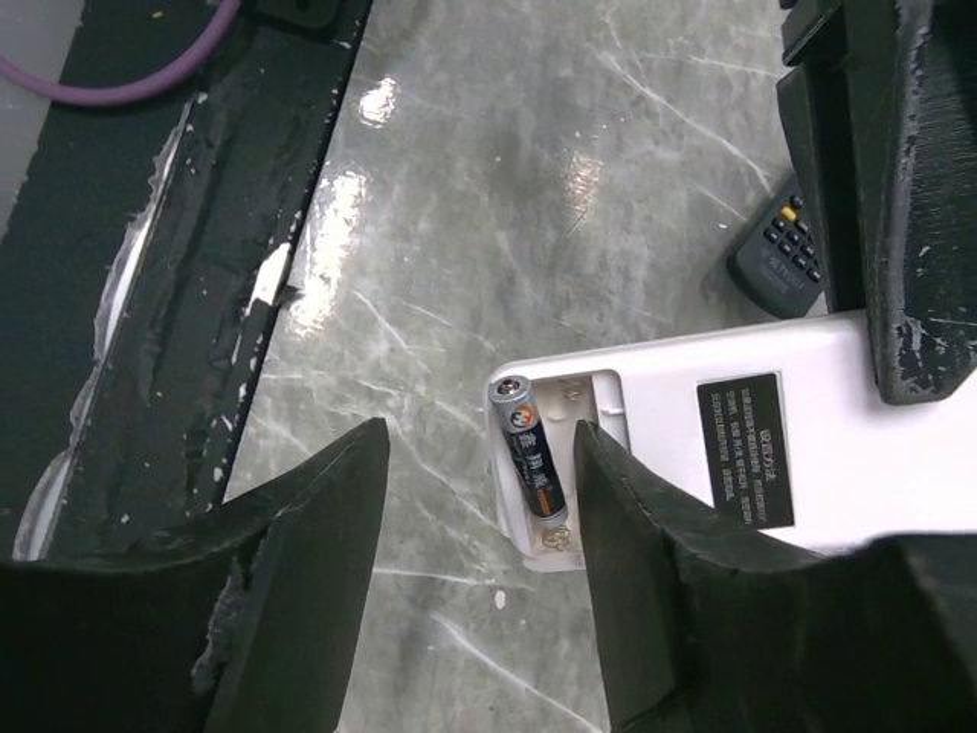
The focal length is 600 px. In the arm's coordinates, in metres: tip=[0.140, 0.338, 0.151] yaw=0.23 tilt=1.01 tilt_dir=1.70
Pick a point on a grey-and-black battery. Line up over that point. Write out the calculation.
Grey-and-black battery: at (510, 396)
Spot straight below the gripper: (478, 437)
Offset right in the picture ≈ 0.005 m
Offset up in the picture ≈ 0.009 m
Picture right, in the arm's axes = (cos(yaw), sin(yaw)) = (cos(0.23), sin(0.23)) = (0.974, 0.228)
Picture up, in the arm's axes = (-sin(yaw), cos(yaw)) = (-0.228, 0.974)
Move = offset right × picture right + offset up × picture up = 0.005 × (0.974, 0.228) + 0.009 × (-0.228, 0.974) = (0.003, 0.010) m
Target = tip + move = (0.140, 0.338) + (0.003, 0.010) = (0.143, 0.348) m
Distance to move = √(0.003² + 0.010²) = 0.010 m
Lined up before the move (within 0.02 m)? 0.010 < 0.02, so yes
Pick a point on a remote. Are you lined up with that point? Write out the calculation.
Remote: at (774, 268)
Spot straight below the gripper: (478, 437)
Offset right in the picture ≈ 0.156 m
Offset up in the picture ≈ 0.084 m
Picture right, in the arm's axes = (cos(yaw), sin(yaw)) = (cos(0.23), sin(0.23)) = (0.974, 0.228)
Picture up, in the arm's axes = (-sin(yaw), cos(yaw)) = (-0.228, 0.974)
Move = offset right × picture right + offset up × picture up = 0.156 × (0.974, 0.228) + 0.084 × (-0.228, 0.974) = (0.133, 0.117) m
Target = tip + move = (0.140, 0.338) + (0.133, 0.117) = (0.273, 0.455) m
Distance to move = √(0.133² + 0.117²) = 0.177 m
Lined up (within 0.02 m)? 0.177 ≥ 0.02, so no
